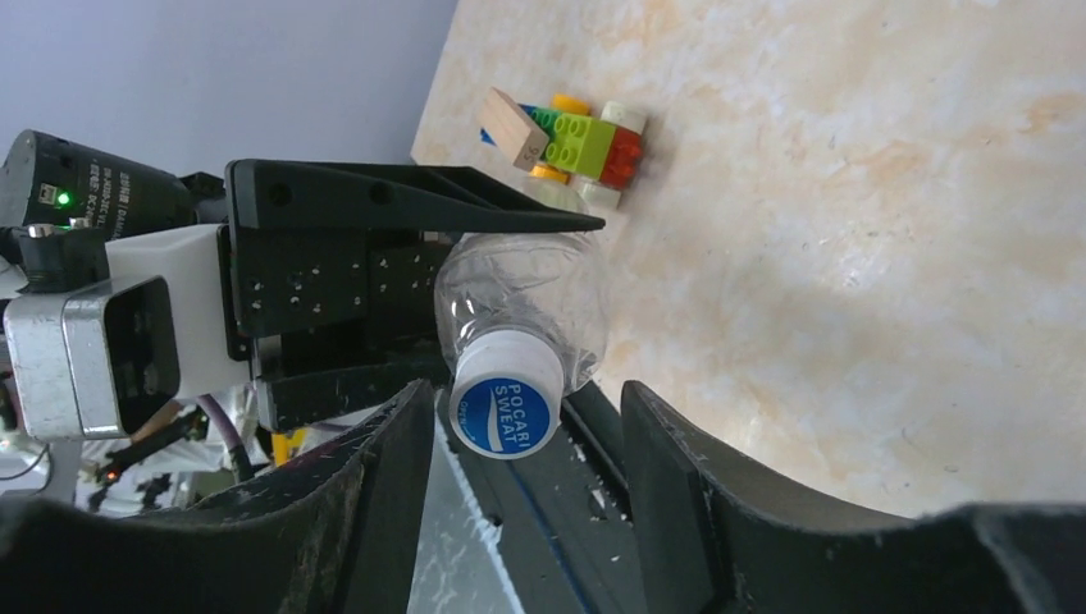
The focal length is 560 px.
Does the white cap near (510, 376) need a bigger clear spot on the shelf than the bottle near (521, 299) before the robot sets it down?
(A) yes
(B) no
B
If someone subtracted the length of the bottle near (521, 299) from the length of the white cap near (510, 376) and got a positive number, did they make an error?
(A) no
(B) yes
B
